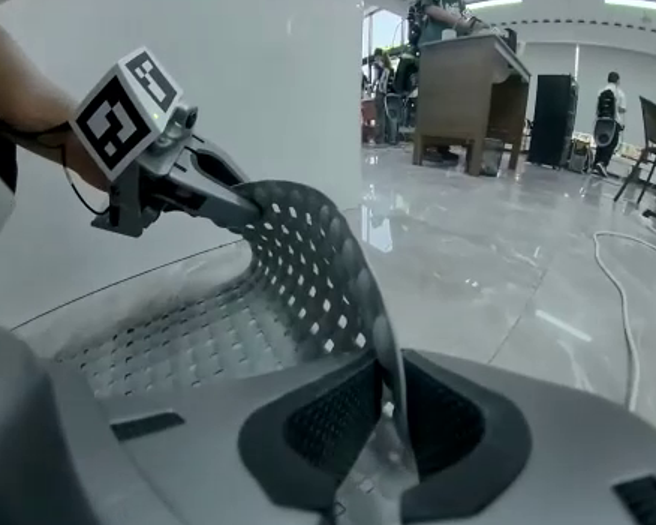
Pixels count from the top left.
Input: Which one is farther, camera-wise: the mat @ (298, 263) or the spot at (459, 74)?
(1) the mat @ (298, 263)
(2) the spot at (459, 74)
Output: 2
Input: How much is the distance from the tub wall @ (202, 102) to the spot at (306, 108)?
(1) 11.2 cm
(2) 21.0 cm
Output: 2
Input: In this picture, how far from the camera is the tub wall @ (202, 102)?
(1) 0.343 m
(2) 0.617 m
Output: 1
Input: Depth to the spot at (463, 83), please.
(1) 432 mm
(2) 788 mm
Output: 2
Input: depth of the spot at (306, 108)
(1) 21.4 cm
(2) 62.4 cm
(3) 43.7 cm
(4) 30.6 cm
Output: 3
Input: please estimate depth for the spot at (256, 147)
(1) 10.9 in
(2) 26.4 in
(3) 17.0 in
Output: 3
